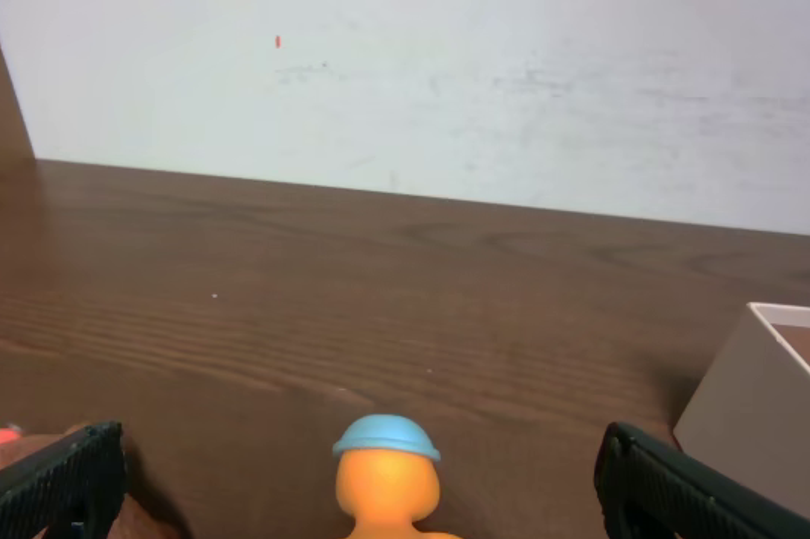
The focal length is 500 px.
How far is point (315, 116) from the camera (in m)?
0.572
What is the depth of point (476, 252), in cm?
49.3
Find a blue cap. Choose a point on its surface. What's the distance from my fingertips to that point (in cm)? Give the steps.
Where the fingertips would meet: at (349, 449), depth ~ 9.5 cm
Blue cap: at (386, 431), depth ~ 23.9 cm
Ahead = object depth - fingertip depth = 23.9 - 9.5 = 14.4 cm
Right of the fingertips ~ 1.7 cm
Down from the fingertips ~ 4.2 cm
Distance = sqrt(ahead**2 + right**2 + down**2) = sqrt(14.4**2 + 1.7**2 + 4.2**2) = 15.1 cm
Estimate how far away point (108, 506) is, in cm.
9.1
